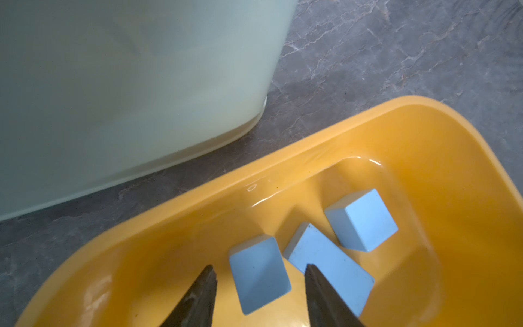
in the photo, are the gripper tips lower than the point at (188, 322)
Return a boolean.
False.
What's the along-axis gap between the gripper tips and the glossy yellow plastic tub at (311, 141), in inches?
0.9 in or so.
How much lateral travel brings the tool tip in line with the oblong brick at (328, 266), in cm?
Just about 4.7 cm to the right.
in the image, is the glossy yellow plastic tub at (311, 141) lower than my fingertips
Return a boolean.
False.
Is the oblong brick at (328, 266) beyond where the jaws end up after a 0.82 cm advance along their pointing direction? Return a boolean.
True
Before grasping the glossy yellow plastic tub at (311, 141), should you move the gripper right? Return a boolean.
True
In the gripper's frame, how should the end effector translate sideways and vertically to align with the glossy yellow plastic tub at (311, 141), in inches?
Move the gripper 1.0 in to the right and 2.2 in up.
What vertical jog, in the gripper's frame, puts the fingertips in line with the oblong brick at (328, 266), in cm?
The up/down offset of the oblong brick at (328, 266) from the tool axis, in the gripper's frame, is 2.6 cm down.
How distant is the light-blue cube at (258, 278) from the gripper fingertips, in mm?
I estimate 12 mm.
